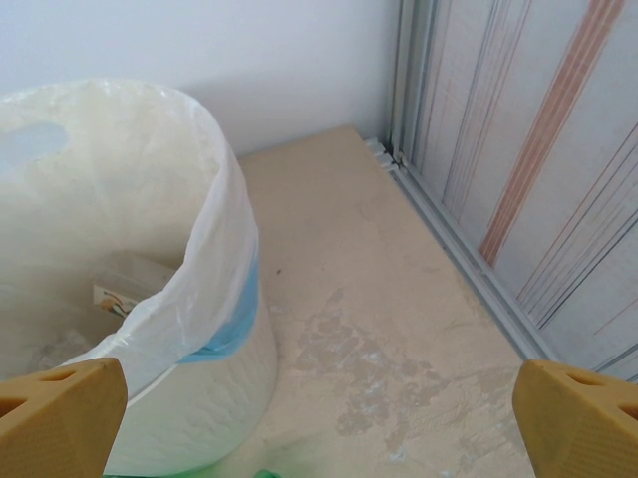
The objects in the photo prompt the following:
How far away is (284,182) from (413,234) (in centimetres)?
22.3

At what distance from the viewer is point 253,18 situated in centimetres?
53.2

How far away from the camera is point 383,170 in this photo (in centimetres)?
63.8

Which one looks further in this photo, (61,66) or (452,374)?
(61,66)

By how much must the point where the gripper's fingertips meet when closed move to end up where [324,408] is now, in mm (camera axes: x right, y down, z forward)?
(8, 154, 333)

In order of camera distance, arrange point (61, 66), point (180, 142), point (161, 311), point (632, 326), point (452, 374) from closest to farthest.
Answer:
point (161, 311)
point (180, 142)
point (632, 326)
point (452, 374)
point (61, 66)

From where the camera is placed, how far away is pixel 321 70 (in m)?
0.62

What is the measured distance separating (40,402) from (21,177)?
344 mm

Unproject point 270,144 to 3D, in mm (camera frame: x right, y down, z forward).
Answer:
(-82, -163, 698)

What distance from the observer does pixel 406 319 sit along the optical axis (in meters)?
0.48

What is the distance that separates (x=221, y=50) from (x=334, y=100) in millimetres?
208

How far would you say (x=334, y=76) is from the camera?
640 mm

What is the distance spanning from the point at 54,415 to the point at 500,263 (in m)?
0.56

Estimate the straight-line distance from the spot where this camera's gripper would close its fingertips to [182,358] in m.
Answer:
0.13

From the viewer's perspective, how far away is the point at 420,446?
0.40 metres

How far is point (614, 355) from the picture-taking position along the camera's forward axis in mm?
400

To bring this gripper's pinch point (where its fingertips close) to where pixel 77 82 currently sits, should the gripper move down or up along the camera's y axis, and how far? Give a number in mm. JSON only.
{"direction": "up", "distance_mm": 155}

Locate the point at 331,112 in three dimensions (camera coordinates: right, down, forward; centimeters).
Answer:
(2.6, -21.9, 69.1)

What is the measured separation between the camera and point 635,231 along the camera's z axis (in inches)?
13.22

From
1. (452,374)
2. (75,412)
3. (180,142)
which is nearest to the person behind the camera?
(75,412)

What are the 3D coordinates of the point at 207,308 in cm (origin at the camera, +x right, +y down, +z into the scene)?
(-5.5, 3.7, 20.0)

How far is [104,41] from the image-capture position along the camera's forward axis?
1.613 feet

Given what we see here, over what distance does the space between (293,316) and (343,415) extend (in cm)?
13.3

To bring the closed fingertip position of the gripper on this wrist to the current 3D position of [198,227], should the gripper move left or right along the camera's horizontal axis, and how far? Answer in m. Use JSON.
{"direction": "left", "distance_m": 0.061}

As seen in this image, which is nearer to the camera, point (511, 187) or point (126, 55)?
point (511, 187)

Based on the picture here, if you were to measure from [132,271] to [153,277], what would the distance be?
2.7cm

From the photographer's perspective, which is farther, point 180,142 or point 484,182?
point 484,182
